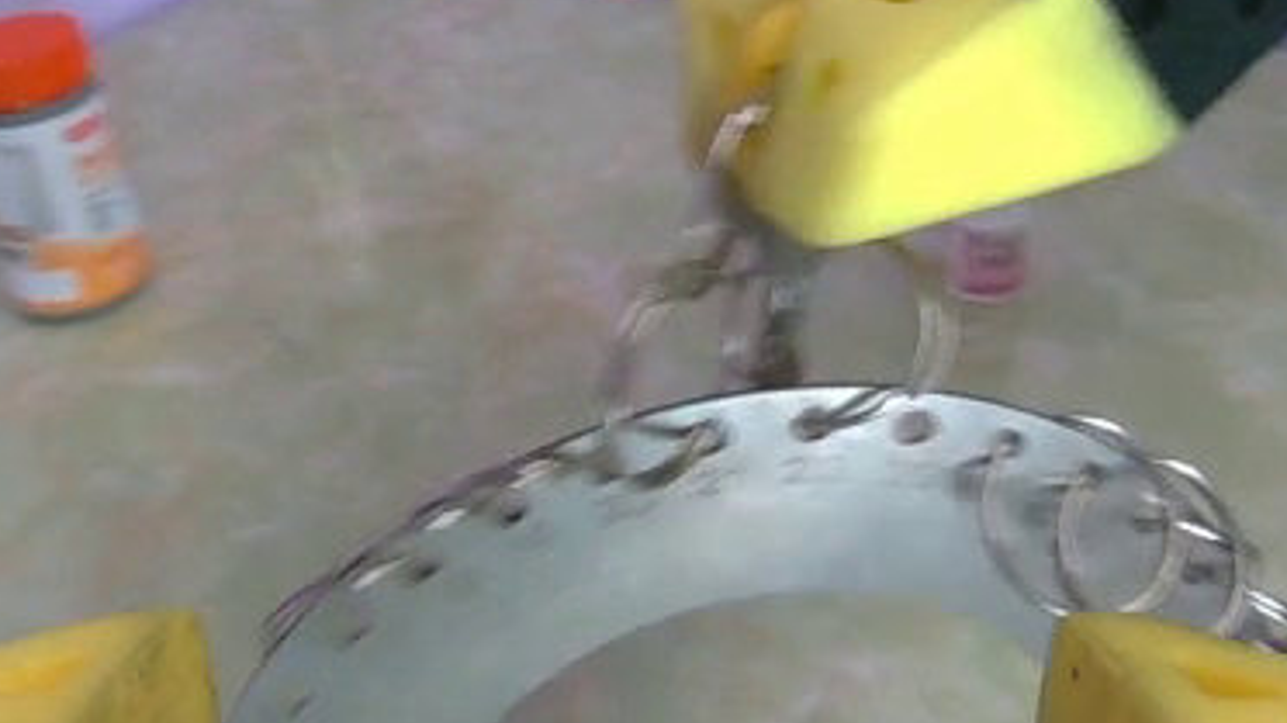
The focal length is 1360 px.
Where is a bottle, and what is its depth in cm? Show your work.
Location: (22, 74)
Endpoints: (3, 20), (91, 311)
Span in pixels = √((91 - 3)² + (311 - 20)²) = 304 px
Actual span ≈ 11.3 cm
Depth = focal length · actual span / span in pixels = 1360 · 11.3 / 304 = 50.6 cm
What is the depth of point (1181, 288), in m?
0.475
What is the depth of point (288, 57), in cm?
75.1
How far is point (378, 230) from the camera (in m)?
0.565
